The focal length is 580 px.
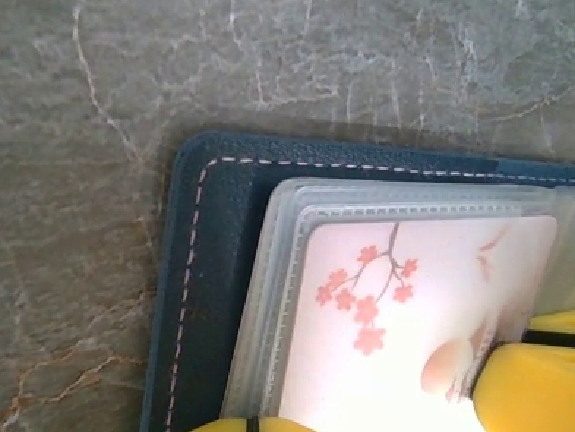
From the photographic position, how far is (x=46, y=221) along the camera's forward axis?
0.234 feet

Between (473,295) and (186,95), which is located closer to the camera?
(186,95)

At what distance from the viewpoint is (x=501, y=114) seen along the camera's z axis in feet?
0.34

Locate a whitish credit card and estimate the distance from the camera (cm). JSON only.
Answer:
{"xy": [413, 300], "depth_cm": 9.9}

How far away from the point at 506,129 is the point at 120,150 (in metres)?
0.07

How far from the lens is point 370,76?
88mm

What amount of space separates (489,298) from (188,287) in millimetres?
57

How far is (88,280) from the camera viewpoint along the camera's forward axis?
0.08 meters

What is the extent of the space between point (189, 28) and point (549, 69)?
0.224 feet

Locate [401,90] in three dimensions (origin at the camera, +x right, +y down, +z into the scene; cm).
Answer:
(1.8, -1.9, 9.2)

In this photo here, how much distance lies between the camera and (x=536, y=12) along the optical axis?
0.10m

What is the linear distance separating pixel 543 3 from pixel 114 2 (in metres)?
0.07

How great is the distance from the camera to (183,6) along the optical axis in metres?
0.07

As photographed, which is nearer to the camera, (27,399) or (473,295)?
(27,399)

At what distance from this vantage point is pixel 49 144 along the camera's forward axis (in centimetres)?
6.8

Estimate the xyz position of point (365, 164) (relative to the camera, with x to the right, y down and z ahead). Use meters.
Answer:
(0.012, -0.008, 0.090)

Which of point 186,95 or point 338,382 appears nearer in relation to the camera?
point 186,95

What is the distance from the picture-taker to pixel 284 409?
93mm
